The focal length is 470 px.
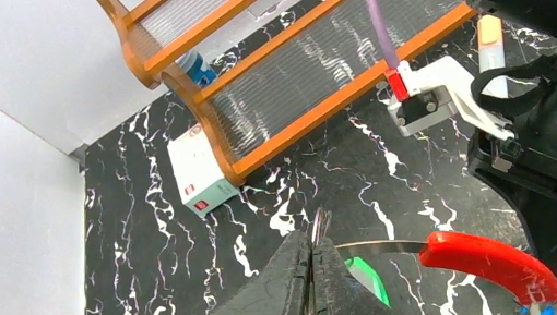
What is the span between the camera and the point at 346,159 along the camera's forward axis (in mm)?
484

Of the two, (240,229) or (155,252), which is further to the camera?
(155,252)

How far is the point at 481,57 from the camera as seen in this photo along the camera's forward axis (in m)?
0.454

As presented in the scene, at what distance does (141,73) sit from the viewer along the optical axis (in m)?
0.456

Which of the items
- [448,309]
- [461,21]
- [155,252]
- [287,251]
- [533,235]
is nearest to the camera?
[287,251]

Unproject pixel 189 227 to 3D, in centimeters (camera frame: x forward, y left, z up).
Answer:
(54.6, 10.0, -8.0)

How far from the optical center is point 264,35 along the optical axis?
0.700 meters

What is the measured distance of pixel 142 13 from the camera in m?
0.551

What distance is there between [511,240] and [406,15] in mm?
319

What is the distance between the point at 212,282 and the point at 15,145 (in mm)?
394

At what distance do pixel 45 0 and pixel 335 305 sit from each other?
0.675 meters

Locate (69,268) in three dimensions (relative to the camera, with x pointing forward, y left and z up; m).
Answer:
(0.606, 0.261, -0.140)

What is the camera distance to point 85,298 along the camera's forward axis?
0.569 m

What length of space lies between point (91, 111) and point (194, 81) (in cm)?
20.2

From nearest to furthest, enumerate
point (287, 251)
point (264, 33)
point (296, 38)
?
point (287, 251), point (296, 38), point (264, 33)

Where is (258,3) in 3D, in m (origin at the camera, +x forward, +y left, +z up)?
(0.707, 0.027, 0.224)

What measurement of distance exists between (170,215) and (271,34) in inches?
11.83

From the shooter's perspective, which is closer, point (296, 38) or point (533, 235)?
point (533, 235)

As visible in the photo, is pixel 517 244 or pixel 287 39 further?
pixel 287 39

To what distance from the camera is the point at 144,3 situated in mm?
557

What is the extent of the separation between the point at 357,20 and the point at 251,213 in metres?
0.287

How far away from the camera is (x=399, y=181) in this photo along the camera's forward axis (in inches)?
17.18

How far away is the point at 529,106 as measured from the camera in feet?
0.867
